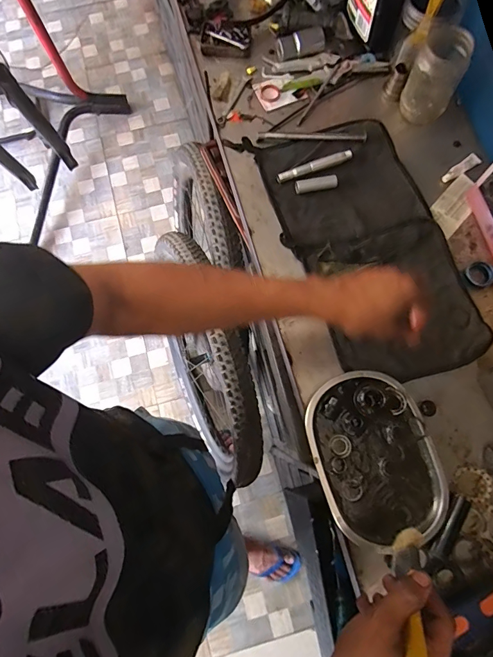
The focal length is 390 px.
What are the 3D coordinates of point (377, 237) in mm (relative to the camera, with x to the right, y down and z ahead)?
(204, -141, 598)

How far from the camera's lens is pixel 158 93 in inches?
66.06

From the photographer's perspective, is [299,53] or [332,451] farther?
[299,53]

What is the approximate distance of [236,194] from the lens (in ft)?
2.105

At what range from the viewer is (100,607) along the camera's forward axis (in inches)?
9.16

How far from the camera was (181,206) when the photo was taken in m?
1.246

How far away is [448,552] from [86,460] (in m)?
0.464

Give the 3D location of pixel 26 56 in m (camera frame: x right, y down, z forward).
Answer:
(-0.974, -1.204, 1.708)

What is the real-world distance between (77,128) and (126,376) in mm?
1076

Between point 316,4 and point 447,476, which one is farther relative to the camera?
point 316,4

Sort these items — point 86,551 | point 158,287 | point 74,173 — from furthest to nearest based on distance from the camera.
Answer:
point 74,173 > point 158,287 > point 86,551

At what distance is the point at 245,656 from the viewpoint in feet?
3.758

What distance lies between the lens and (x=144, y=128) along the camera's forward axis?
1637 mm

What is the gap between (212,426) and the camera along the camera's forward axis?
1181mm

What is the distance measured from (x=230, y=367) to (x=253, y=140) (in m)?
0.403

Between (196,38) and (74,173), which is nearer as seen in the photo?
(196,38)

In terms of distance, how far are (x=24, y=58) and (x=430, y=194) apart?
194.6 centimetres

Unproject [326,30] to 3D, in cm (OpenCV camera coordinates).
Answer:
(13.9, -51.7, 66.9)

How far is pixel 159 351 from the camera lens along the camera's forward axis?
1.415m

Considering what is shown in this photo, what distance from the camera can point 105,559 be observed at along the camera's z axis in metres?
0.229

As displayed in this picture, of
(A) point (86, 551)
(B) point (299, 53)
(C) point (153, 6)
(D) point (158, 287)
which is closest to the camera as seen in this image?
(A) point (86, 551)

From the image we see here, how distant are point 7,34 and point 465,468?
236.0cm

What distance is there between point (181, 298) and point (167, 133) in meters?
1.514
